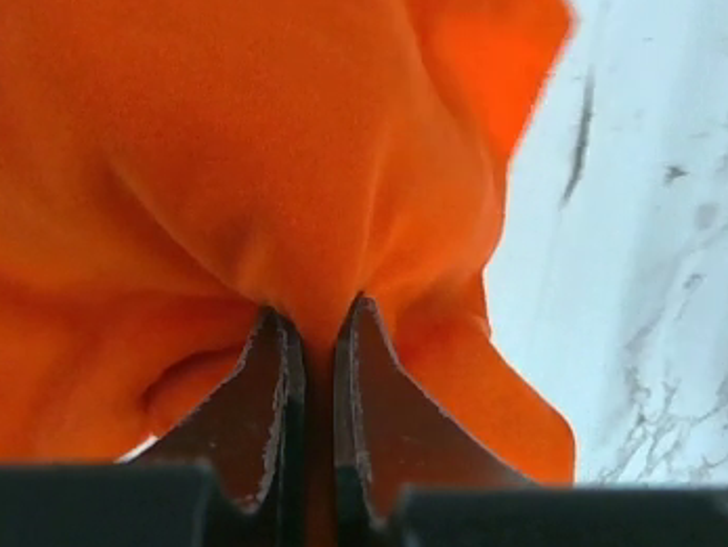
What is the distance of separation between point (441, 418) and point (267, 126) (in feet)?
0.21

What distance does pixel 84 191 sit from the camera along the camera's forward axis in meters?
0.14

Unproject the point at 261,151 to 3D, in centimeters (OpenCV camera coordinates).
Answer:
(-1.7, -2.0, 13.6)

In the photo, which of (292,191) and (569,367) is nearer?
(292,191)

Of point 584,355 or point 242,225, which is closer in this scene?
point 242,225

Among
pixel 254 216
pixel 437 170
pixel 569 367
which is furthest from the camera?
pixel 569 367

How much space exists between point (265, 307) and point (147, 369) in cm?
2.8

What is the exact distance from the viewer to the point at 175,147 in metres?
0.14

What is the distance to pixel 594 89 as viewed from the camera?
0.29 meters

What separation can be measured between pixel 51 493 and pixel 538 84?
10.00 inches

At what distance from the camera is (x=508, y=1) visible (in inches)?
9.59

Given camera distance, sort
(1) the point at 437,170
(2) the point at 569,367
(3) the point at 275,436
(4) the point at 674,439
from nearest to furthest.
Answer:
1. (3) the point at 275,436
2. (1) the point at 437,170
3. (2) the point at 569,367
4. (4) the point at 674,439

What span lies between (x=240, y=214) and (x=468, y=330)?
0.07 metres

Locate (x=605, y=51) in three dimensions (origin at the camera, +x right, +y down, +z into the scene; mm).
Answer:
(85, -79, 288)

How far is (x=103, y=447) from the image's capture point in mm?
153

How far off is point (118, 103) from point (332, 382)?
0.06 meters

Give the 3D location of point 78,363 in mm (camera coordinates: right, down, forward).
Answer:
(-53, 17, 152)

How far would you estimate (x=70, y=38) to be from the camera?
0.14 m

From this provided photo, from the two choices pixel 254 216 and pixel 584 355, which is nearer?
pixel 254 216

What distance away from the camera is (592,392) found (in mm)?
359

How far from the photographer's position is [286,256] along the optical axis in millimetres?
133

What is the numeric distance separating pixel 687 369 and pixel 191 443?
1.125ft

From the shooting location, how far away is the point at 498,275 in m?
0.31
